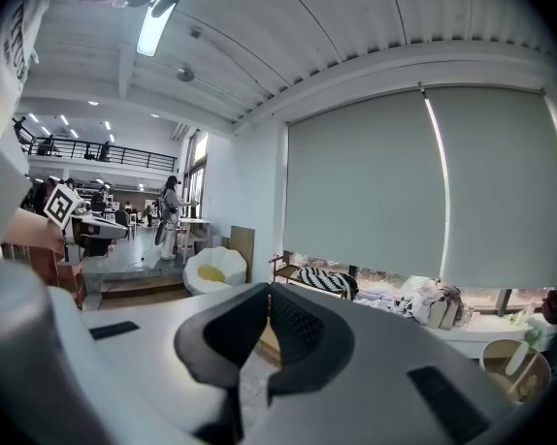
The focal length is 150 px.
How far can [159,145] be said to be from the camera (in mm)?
5103

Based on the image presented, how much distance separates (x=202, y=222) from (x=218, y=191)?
84.8 cm

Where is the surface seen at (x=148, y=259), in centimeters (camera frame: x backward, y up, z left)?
(-200.2, -67.5, 222.7)

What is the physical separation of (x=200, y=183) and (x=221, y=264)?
321.5cm

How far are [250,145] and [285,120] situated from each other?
0.676 meters

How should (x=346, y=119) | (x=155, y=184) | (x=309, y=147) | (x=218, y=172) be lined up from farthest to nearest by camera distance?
(x=155, y=184) > (x=218, y=172) > (x=309, y=147) > (x=346, y=119)

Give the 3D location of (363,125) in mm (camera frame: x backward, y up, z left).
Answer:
(-1262, 1017, -918)

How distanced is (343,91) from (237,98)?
1473mm

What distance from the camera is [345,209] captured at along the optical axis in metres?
1.448

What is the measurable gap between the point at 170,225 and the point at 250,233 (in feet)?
4.526

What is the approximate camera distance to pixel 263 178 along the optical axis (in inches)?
76.84

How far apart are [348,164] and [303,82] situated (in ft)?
3.892

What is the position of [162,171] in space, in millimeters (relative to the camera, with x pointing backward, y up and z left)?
(-5412, 2318, 5337)

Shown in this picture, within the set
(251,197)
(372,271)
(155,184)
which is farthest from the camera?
(155,184)

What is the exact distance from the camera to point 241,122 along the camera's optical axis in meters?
2.165

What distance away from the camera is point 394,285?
4.457 feet

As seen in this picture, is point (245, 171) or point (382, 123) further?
point (245, 171)

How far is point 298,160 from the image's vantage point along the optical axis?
1826mm

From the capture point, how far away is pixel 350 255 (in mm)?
1415

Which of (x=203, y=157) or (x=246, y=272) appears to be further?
(x=203, y=157)

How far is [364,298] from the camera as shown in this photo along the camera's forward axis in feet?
4.171

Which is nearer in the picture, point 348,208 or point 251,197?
point 348,208

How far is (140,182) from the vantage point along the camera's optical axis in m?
4.811
